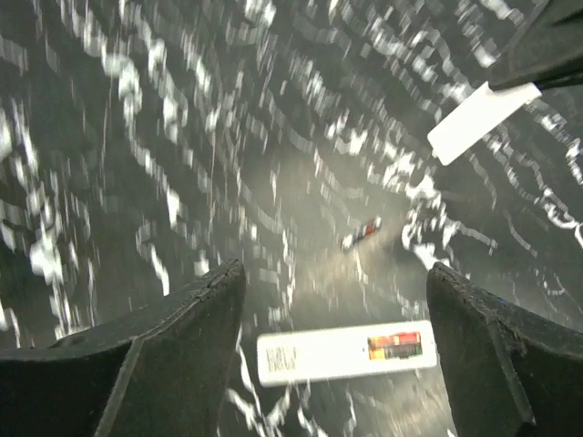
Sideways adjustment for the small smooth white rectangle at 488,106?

Maybe 3.1 in right.

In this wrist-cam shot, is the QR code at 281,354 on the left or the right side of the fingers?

Left, judging by the image.

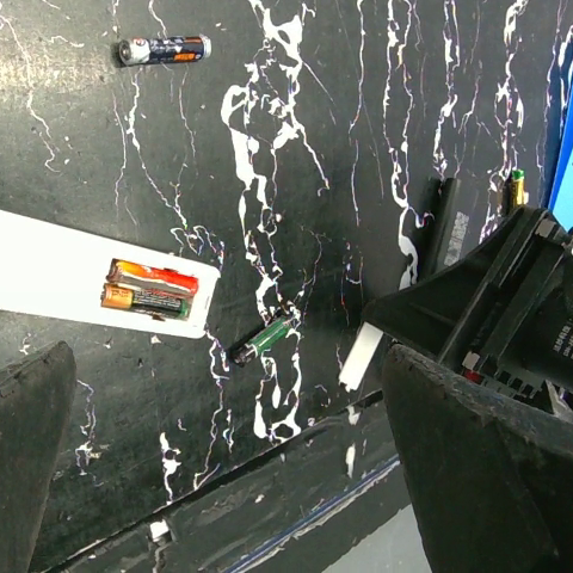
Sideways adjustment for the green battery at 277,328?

Maybe 1.0 in right.

